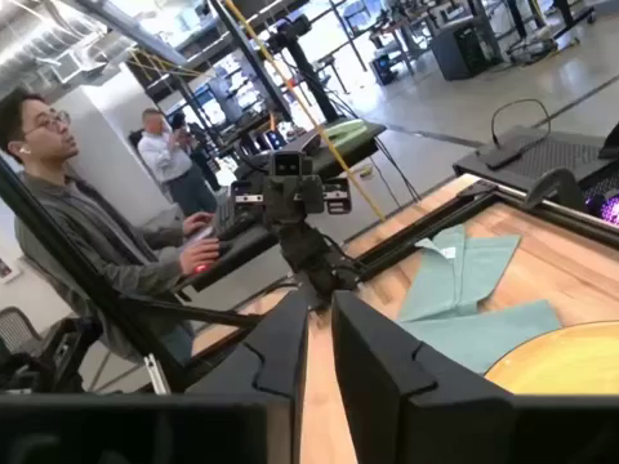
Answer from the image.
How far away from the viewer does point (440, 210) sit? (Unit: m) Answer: Approx. 0.87 m.
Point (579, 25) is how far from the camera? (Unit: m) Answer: Approx. 4.16 m.
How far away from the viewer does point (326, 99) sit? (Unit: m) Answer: Approx. 1.56 m.
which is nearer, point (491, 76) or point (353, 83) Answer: Point (491, 76).
